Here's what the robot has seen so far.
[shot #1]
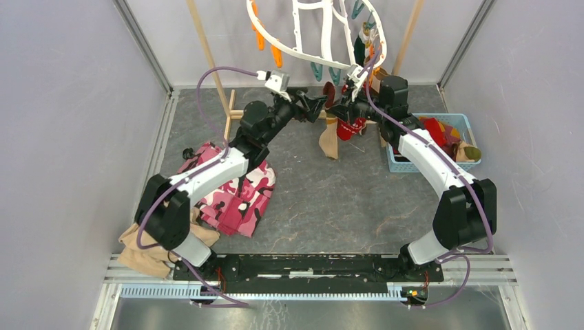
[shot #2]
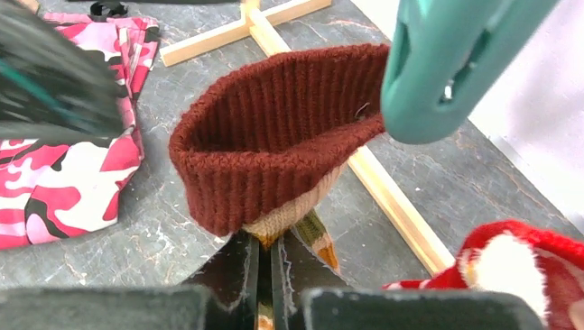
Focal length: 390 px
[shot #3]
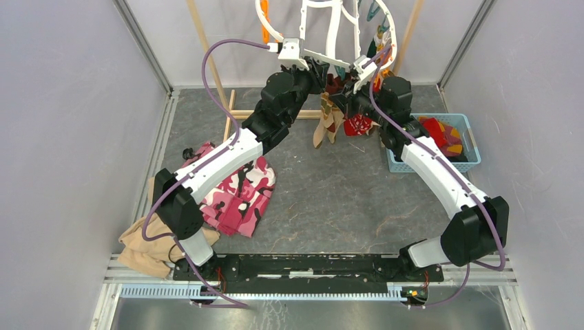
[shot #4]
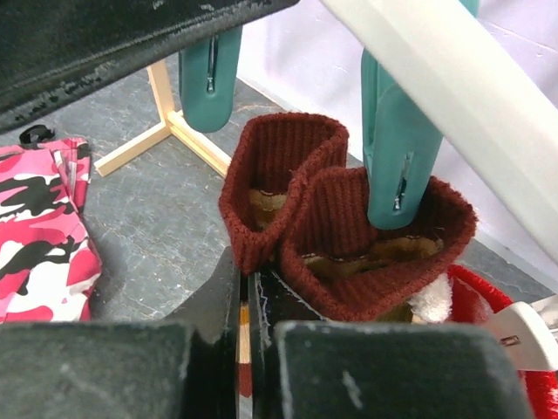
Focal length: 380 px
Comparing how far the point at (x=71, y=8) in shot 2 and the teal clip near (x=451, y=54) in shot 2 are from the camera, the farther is the point at (x=71, y=8) in shot 2.
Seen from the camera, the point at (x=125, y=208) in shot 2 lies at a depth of 16.7 inches.
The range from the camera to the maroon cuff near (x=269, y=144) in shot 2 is 4.6 inches.
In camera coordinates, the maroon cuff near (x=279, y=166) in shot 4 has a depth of 5.7 inches.
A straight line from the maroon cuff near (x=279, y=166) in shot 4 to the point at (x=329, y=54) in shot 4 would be 18.5 inches long.
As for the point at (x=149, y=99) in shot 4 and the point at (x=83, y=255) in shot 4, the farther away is the point at (x=149, y=99) in shot 4.
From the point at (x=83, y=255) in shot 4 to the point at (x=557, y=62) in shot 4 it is 20.8 inches.
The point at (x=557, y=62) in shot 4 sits 14.9 inches from the camera.
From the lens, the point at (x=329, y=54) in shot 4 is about 21.9 inches away.
